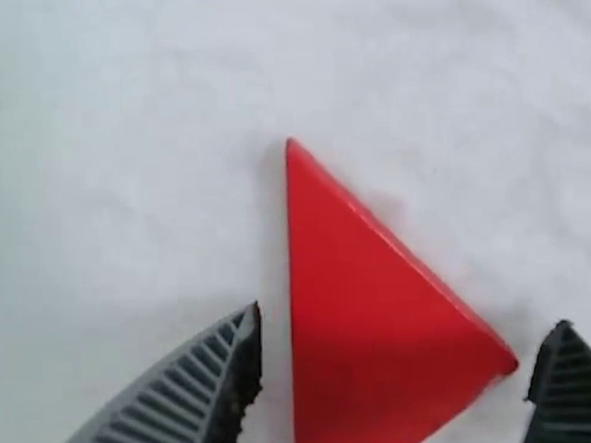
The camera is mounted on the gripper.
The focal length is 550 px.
Pixel (573, 23) from pixel (310, 202), distance?
A: 0.173 m B: 0.102 m C: 0.061 m D: 0.036 m
-> C
What depth does the camera see pixel (573, 23) at?
A: 0.105 m B: 0.161 m
-> A
What's the camera depth reading for pixel (310, 202)?
A: 0.200 m B: 0.111 m C: 0.360 m
-> B
In this photo, does pixel (397, 368) lie less than 0.06 m from the point the shot was taken from?
A: Yes B: No
-> B
Estimate the camera's range to pixel (532, 145).
A: 0.047 m B: 0.031 m C: 0.073 m D: 0.113 m
-> D
